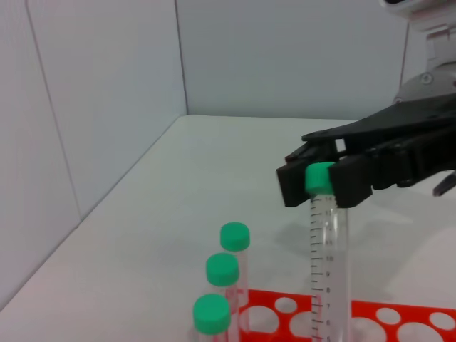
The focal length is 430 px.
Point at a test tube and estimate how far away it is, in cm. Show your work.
Position in the image: (211, 308)
Endpoints: (193, 317), (230, 317)
Size in pixels = 230 − 193 = 37 px
Physical size ≈ 2.0 cm
Distance from the camera = focal length × physical size ÷ size in pixels = 430 × 2.0 ÷ 37 = 23.2 cm
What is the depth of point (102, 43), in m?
0.514
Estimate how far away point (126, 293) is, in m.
0.410
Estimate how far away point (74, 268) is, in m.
0.442
